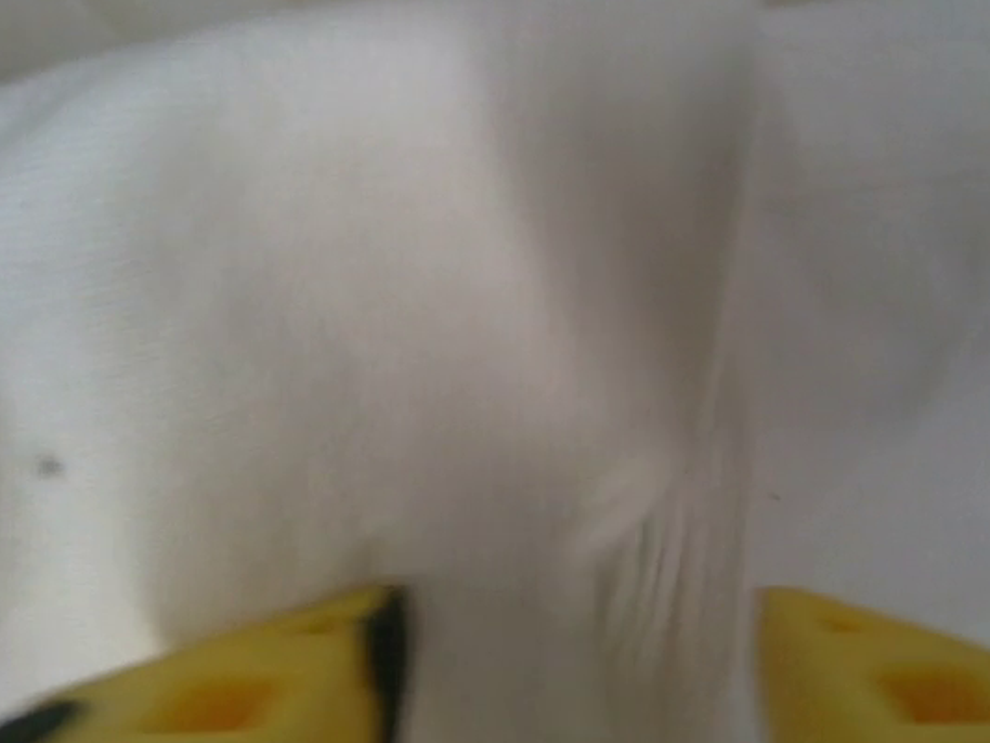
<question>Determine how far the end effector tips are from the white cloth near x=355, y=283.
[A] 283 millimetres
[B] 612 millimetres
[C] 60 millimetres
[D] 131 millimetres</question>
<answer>[C] 60 millimetres</answer>
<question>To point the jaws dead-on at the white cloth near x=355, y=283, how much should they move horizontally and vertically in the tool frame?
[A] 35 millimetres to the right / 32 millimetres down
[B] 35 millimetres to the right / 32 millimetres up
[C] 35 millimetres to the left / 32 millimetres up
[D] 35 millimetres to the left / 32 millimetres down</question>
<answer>[C] 35 millimetres to the left / 32 millimetres up</answer>
